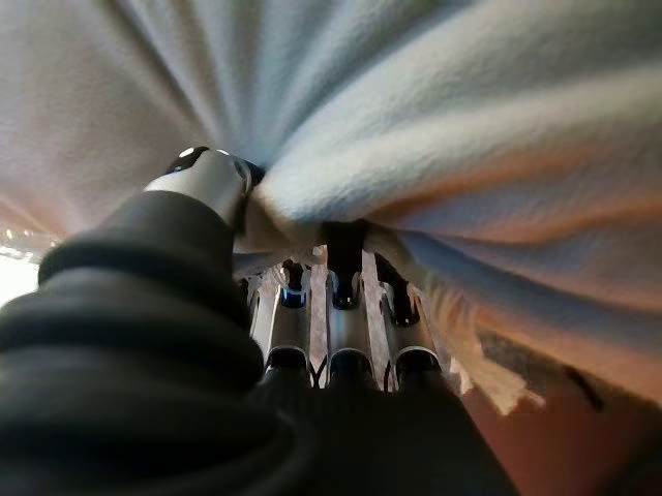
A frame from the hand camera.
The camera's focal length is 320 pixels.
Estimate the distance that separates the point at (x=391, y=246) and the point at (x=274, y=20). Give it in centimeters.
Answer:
7.1 cm
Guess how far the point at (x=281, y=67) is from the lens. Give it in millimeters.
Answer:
93 mm
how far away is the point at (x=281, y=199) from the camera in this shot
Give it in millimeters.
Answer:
89 mm
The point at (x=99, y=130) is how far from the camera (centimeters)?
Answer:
11.7 cm
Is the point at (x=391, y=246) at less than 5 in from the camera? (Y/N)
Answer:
Y
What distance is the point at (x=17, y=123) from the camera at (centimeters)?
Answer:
11.9 cm
